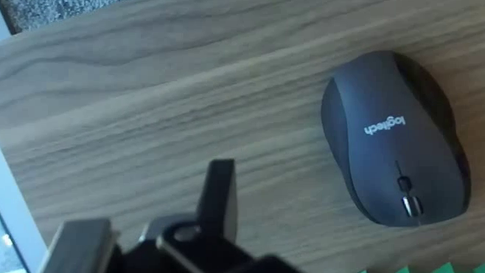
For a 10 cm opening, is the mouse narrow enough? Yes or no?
Yes.

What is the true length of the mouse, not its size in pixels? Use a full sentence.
The physical length of the mouse comes to roughly 9.8 cm.

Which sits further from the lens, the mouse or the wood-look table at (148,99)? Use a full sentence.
When the wood-look table and the mouse are compared by camera distance, the farther is the wood-look table.

